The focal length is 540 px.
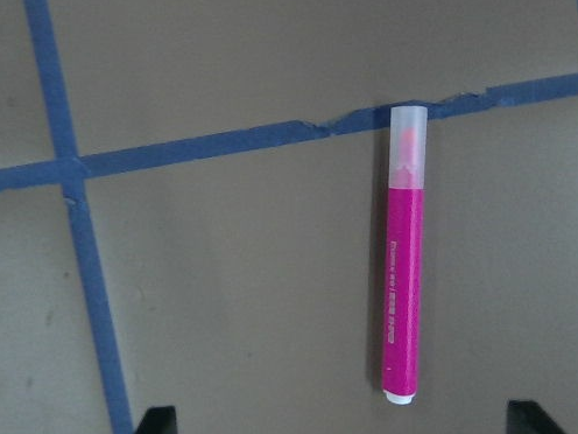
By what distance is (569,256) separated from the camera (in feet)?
0.815

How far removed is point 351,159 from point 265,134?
0.040 metres

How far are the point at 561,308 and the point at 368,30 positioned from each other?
0.155 meters

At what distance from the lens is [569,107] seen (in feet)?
0.791

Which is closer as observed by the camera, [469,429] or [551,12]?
[551,12]

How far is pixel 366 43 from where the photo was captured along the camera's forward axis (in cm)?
23.7

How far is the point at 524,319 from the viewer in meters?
0.252

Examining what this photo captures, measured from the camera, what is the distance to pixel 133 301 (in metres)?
0.248

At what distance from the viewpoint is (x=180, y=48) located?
0.774 ft

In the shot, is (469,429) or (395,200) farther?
(469,429)

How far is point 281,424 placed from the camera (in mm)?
255

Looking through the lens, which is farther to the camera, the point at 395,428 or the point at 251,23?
the point at 395,428

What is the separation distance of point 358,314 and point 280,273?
0.134ft

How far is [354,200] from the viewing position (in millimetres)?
244

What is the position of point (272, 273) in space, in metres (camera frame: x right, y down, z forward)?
(-0.008, 0.026, 0.247)

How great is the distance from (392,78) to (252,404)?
16.2 cm

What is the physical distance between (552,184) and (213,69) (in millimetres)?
161

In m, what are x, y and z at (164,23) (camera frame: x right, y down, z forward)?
(-0.053, -0.083, 0.235)

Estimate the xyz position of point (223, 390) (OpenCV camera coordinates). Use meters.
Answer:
(-0.031, 0.081, 0.253)

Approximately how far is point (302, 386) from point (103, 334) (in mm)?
95

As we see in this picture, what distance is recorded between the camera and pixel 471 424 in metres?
0.257
